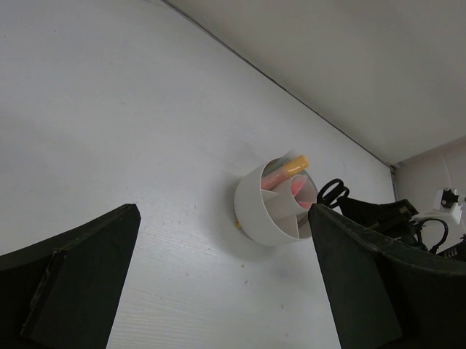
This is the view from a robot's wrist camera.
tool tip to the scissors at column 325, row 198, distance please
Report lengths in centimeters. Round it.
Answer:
38cm.
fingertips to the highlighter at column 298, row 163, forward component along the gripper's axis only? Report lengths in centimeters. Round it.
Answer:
23cm.
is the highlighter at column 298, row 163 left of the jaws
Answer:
No.
